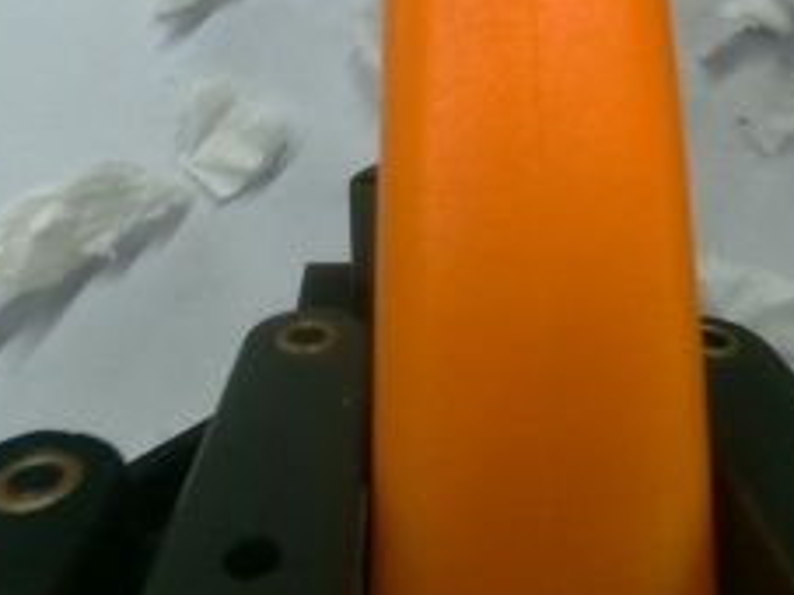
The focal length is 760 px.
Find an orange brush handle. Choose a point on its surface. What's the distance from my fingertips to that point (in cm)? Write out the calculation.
Where the fingertips would meet: pixel (446, 264), depth ≈ 10.8 cm
Orange brush handle: pixel (540, 467), depth ≈ 6.6 cm
Ahead = object depth - fingertip depth = 6.6 - 10.8 = -4.2 cm
Right of the fingertips ≈ 0.6 cm
Down from the fingertips ≈ 1.9 cm
Total distance = √(ahead² + right² + down²) = √((-4.2)² + 0.6² + 1.9²) = 4.6 cm
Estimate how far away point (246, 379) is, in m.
0.08
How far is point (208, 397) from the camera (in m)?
0.19
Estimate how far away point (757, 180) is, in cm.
21.9
